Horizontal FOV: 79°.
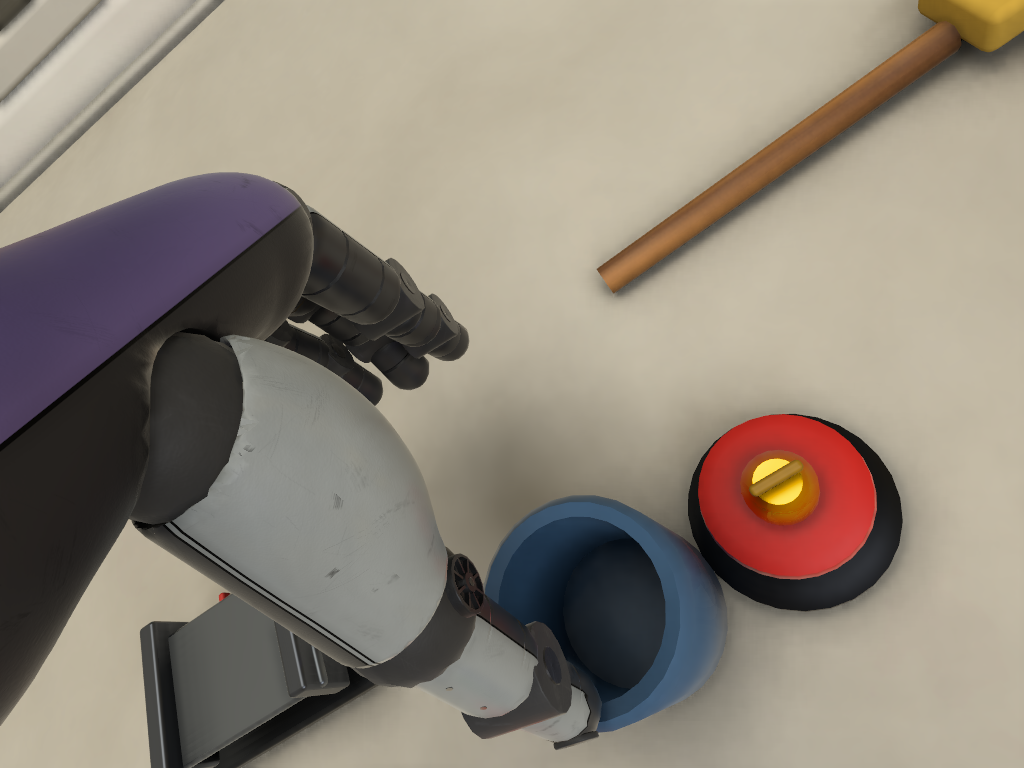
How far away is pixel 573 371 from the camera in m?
0.410

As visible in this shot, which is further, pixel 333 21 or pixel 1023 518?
pixel 333 21

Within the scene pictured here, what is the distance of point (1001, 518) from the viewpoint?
0.932 feet

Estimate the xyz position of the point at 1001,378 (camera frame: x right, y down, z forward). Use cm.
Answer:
(23.9, -0.3, 30.3)

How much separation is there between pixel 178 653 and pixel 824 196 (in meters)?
0.501

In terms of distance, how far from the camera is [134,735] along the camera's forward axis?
471 millimetres

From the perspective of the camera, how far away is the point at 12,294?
0.097 m

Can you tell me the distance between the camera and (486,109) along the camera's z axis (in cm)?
53.8

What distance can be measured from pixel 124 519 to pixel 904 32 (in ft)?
1.598

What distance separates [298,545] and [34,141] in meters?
1.121

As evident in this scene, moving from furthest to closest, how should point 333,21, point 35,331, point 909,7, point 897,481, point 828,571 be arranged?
point 333,21
point 909,7
point 897,481
point 828,571
point 35,331

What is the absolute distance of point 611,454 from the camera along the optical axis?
378mm

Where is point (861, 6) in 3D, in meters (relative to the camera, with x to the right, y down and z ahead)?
(0.231, -0.249, 0.409)

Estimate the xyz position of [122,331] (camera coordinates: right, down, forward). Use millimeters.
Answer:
(-68, -9, 108)

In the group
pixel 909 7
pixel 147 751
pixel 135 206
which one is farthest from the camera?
pixel 147 751

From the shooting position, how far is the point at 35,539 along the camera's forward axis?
0.274 ft

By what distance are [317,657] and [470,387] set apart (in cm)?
19.6

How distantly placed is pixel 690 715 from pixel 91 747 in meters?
0.470

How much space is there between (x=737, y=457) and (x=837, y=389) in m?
0.087

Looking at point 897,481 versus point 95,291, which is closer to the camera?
point 95,291

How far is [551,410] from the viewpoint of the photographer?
40.7cm

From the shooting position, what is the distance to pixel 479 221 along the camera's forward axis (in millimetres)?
496

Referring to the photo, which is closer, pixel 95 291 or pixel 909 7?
pixel 95 291
